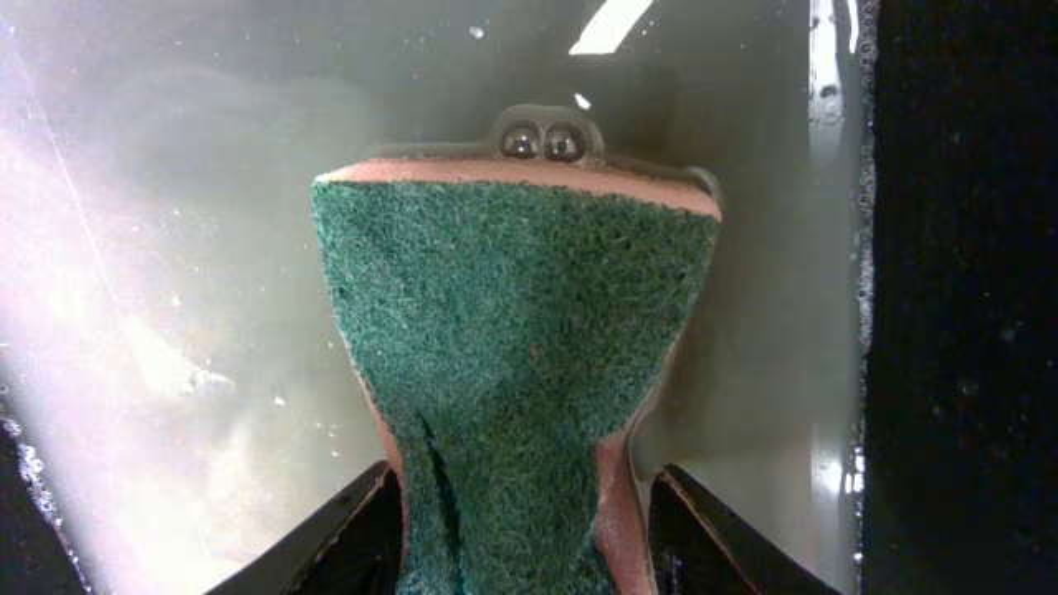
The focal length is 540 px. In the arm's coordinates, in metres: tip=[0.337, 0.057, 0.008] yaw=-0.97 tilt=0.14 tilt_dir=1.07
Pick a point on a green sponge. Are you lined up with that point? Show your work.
Green sponge: pixel (514, 333)
Spot straight below the gripper: (523, 492)
Offset right in the image ~ 0.000 m
Offset up in the image ~ 0.036 m
Image right, in the arm's axes = (cos(yaw), sin(yaw)) = (cos(-0.97), sin(-0.97)) = (0.565, -0.825)
Image up, in the arm's axes = (-sin(yaw), cos(yaw)) = (0.825, 0.565)
Move = offset right * image right + offset up * image up = 0.000 * (0.565, -0.825) + 0.036 * (0.825, 0.565) = (0.030, 0.020) m
New position = tip + move = (0.337, 0.057) + (0.030, 0.020) = (0.367, 0.077) m
Length of the move = sqrt(0.030**2 + 0.020**2) = 0.036 m
Lined up (within 0.02 m)? 0.036 >= 0.02, so no
